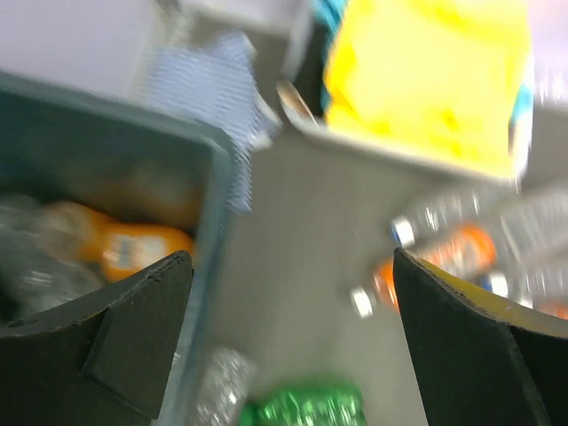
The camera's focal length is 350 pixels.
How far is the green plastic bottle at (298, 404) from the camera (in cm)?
45.1
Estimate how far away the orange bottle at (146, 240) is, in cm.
35.9
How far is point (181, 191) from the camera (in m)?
0.268
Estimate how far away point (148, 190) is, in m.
0.286
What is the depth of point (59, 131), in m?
0.213
